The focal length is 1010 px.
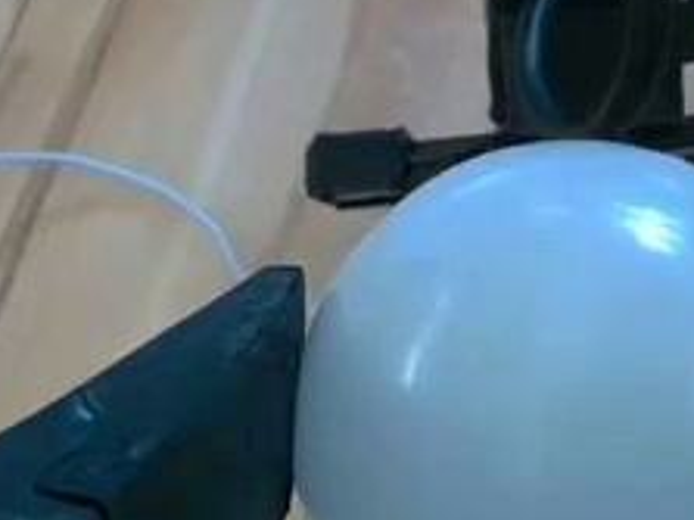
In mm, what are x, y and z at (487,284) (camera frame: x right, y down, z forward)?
(12, 2, 88)

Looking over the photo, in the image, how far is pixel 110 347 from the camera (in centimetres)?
42.3

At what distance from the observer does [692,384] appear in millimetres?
83

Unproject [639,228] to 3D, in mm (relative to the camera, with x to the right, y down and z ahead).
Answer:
(26, -3, 88)

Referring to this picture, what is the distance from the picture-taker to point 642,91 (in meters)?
0.270

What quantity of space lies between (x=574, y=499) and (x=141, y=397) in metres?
0.035

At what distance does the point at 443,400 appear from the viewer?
0.285ft

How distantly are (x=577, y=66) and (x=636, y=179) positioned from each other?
0.659 ft

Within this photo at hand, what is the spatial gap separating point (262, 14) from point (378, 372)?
1.292 feet

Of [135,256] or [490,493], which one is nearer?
[490,493]

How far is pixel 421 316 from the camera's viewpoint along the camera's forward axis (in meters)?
0.090

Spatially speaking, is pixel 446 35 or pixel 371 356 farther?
pixel 446 35

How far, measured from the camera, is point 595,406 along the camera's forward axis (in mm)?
83

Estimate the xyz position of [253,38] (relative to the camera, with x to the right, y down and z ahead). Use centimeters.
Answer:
(-4.2, -10.1, 45.9)

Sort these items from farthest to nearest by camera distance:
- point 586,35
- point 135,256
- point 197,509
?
1. point 135,256
2. point 586,35
3. point 197,509

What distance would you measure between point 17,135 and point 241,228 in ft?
0.403

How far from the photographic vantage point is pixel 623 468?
0.271ft

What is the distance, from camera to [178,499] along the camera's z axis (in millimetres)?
76

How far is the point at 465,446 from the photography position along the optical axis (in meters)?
0.086

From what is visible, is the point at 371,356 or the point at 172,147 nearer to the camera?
the point at 371,356

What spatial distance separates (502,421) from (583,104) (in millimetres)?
212

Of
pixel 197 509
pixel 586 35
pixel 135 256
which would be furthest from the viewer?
pixel 135 256

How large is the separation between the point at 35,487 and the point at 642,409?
0.153ft
